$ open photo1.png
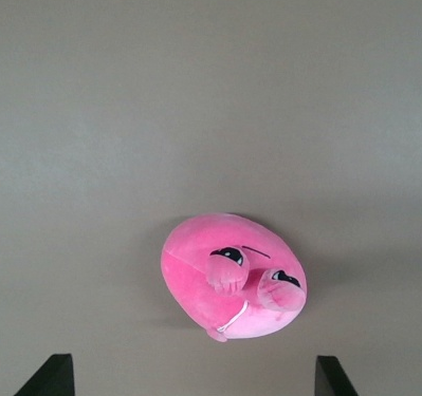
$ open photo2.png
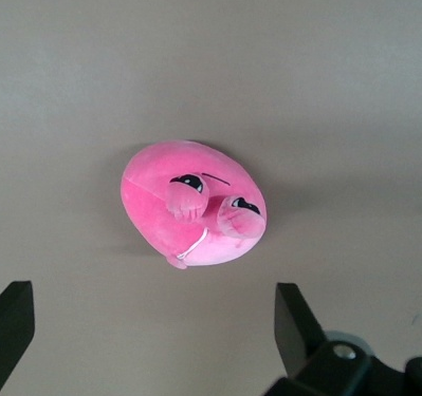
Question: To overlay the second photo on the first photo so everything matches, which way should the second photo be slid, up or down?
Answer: down

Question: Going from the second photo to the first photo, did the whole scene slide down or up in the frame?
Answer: down

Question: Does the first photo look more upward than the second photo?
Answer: yes

